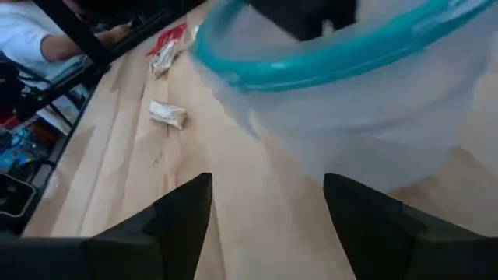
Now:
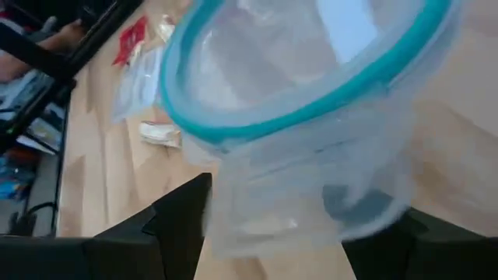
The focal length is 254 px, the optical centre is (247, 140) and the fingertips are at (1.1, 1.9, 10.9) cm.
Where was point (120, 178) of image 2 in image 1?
[119, 147]
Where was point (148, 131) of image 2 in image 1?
[156, 109]
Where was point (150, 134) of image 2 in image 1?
[157, 111]
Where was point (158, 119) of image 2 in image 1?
[168, 99]
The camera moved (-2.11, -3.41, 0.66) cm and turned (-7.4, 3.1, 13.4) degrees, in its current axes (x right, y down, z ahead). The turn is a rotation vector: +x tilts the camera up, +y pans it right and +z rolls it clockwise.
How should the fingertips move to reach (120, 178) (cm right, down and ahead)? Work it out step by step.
Same point in image 1: (119, 147)
Lens distortion: small
Corrected for the turn = (119, 147) rotated by (7.4, -3.1, -13.4) degrees = (103, 146)
Disparity in y = 146 - 178 = -32 px
Pixels from centre = 146 - 140 = 6 px
Depth = (focal length × move down - pixels from centre × move ahead) / disparity = (254 × (-3.41) - 6 × 0.66) / (-32) = (-866.14 - 3.96) / (-32) = -870.1 / (-32) = 27.2 cm
Right of the camera = (x - centre x) × depth / focal length = (120 - 247) × 27.2 / 254 = -13.6 cm
Down from the camera = (y - centre y) × depth / focal length = (178 - 140) × 27.2 / 254 = 4.1 cm
Offset = (right, down, depth) - fingertips = (-13.6, 4.1, 27.2) - (1.1, 1.9, 10.9) = (-14.7, 2.2, 16.3) cm
Would closing now pinch that exact spot? no
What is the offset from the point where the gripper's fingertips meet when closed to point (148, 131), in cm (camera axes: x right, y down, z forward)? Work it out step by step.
Same point in image 1: (156, 109)
Lens distortion: small
Corrected for the turn = (156, 109) rotated by (7.4, -3.1, -13.4) degrees = (129, 99)
Disparity in y = 99 - 131 = -32 px
Pixels from centre = 99 - 140 = -41 px
Depth = (focal length × move down - pixels from centre × move ahead) / disparity = (254 × (-3.41) - (-41) × 0.66) / (-32) = (-866.14 - (-27.06)) / (-32) = -839.08 / (-32) = 26.2 cm
Right of the camera = (x - centre x) × depth / focal length = (148 - 247) × 26.2 / 254 = -10.2 cm
Down from the camera = (y - centre y) × depth / focal length = (131 - 140) × 26.2 / 254 = -0.9 cm
Offset = (right, down, depth) - fingertips = (-10.2, -0.9, 26.2) - (1.1, 1.9, 10.9) = (-11.3, -2.8, 15.3) cm
Would closing now pinch that exact spot? no
